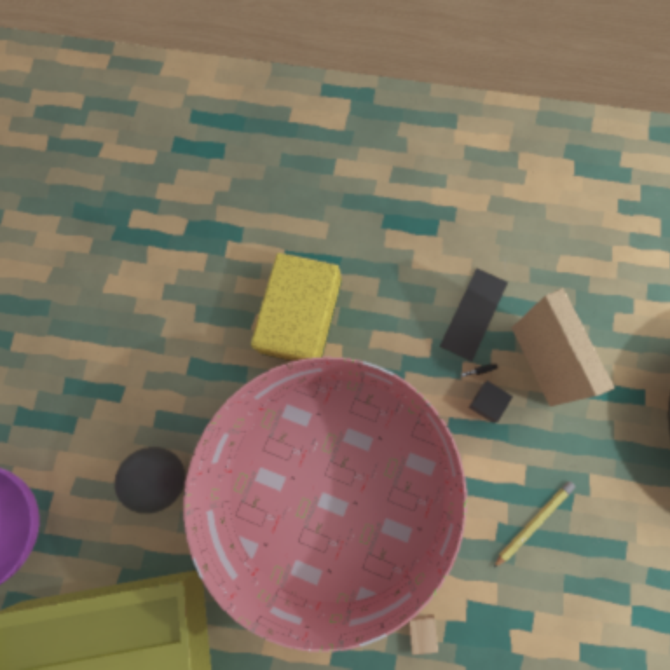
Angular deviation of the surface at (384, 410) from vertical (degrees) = 90 degrees
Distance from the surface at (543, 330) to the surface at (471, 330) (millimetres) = 89 millimeters
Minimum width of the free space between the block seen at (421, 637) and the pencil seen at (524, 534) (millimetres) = 67 millimeters
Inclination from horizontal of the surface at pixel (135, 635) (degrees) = 0 degrees
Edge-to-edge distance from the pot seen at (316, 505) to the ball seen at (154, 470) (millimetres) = 29 millimeters
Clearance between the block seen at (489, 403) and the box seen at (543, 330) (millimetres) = 34 millimeters
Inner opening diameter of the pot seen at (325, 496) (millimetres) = 207 millimeters
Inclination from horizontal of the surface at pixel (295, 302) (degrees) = 0 degrees
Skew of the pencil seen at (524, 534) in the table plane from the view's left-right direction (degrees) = 43 degrees
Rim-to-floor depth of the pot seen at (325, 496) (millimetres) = 94 millimeters
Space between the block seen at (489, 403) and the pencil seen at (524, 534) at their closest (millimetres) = 84 millimeters
